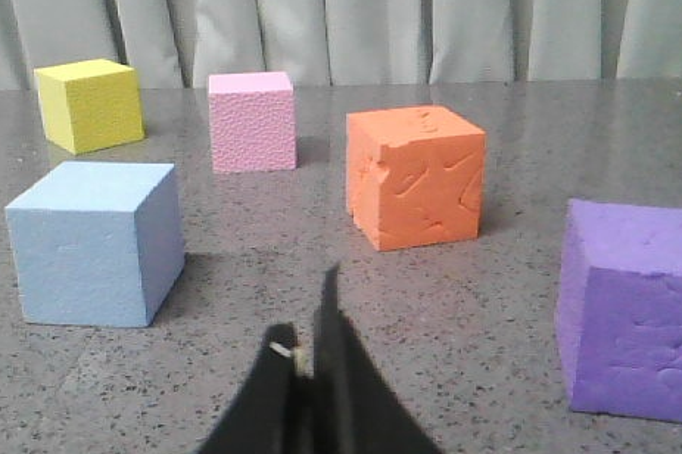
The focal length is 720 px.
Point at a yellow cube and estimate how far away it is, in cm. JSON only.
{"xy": [90, 105], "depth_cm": 57.1}
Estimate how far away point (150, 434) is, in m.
0.264
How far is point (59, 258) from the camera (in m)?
0.325
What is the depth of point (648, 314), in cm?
24.7
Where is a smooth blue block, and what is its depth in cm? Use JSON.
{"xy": [97, 242], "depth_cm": 32.0}
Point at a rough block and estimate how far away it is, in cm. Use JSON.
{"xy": [251, 105], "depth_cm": 50.6}
